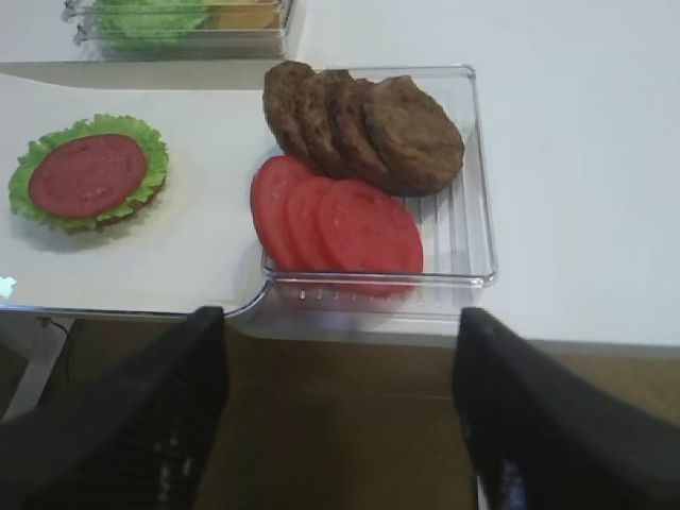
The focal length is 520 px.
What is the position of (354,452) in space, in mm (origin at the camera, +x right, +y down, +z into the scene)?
(24, 451, 1104)

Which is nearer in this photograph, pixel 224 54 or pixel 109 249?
pixel 109 249

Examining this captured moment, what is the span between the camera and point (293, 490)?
1064 millimetres

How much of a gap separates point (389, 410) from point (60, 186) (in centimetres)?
93.8

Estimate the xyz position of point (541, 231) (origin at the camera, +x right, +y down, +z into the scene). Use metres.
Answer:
(0.137, -0.006, 0.361)

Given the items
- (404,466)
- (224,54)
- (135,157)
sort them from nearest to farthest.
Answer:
(135,157) → (224,54) → (404,466)

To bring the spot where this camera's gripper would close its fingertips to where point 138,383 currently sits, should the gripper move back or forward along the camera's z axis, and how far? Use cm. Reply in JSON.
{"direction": "back", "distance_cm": 4.1}

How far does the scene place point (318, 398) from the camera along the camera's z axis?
1.18 meters

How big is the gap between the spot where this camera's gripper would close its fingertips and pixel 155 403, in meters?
0.05

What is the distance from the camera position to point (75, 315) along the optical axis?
1.063 feet

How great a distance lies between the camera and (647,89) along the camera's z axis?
0.44 meters

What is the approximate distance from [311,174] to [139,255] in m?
0.14

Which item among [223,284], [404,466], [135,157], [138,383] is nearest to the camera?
[138,383]

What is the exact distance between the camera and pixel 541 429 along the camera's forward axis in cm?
7.5

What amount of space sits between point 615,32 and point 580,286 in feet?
0.97

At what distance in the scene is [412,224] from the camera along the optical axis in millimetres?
354

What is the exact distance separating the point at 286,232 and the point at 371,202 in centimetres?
7.2

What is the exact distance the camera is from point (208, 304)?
33.7 cm

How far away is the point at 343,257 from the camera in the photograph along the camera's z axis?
0.30m

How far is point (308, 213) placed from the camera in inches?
12.25

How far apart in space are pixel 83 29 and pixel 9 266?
228mm

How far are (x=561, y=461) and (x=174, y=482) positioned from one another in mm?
63

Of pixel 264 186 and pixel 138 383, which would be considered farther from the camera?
pixel 264 186

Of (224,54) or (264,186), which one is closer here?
(264,186)

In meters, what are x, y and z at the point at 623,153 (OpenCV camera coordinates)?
(0.214, -0.065, 0.400)

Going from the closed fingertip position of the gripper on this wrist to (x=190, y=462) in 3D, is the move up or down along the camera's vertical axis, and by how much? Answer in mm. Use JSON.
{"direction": "down", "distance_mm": 18}

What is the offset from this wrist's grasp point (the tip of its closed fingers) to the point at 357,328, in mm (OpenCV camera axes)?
(9, 31, 201)
